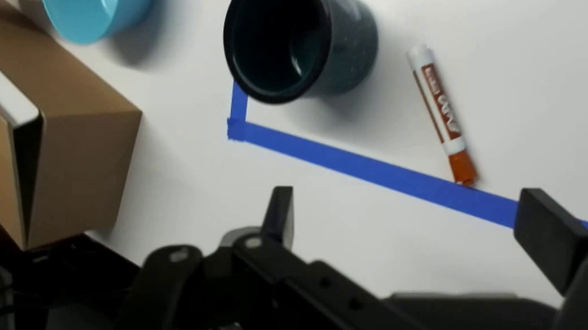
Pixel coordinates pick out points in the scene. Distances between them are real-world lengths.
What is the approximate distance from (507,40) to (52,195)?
0.541 m

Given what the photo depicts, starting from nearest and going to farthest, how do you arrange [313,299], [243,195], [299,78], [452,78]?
1. [313,299]
2. [452,78]
3. [299,78]
4. [243,195]

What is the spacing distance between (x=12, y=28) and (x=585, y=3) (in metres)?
0.727

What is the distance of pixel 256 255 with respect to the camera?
4.35 inches

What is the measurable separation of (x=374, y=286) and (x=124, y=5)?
1.347 feet

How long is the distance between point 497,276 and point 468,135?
0.404 feet

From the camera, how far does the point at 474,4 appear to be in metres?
0.313

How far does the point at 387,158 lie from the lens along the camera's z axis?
384mm

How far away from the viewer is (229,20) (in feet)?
1.112

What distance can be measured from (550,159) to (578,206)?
41mm

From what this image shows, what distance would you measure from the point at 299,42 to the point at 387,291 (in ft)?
0.851

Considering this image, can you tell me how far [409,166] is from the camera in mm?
373

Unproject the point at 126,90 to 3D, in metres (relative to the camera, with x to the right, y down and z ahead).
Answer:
(-0.230, -0.103, 0.589)

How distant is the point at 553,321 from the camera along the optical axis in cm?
7.5

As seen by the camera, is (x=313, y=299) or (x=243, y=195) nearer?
(x=313, y=299)

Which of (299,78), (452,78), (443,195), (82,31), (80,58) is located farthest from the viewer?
(80,58)

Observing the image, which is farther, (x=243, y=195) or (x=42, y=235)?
(x=42, y=235)

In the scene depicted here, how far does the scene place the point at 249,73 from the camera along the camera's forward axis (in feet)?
1.131

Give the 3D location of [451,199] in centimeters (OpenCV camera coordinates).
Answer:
(13.8, 3.0, 35.6)

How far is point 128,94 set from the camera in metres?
0.587

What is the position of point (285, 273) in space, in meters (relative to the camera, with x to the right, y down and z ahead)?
(-0.002, 0.025, 0.096)

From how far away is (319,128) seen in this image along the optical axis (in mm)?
421

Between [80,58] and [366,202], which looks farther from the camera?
[80,58]
